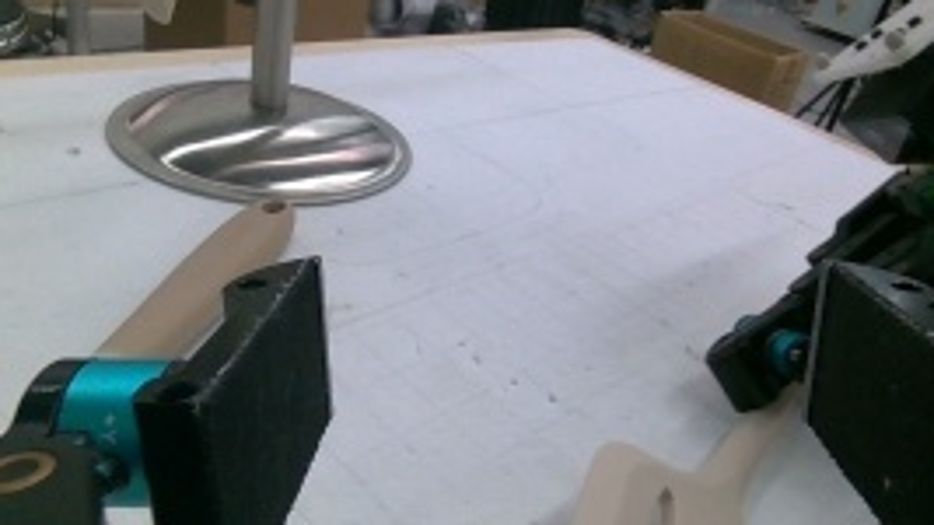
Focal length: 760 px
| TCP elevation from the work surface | 10.4cm. |
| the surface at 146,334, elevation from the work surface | 1.6cm. |
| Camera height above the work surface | 16.5cm. |
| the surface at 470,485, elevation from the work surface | 0.0cm. |
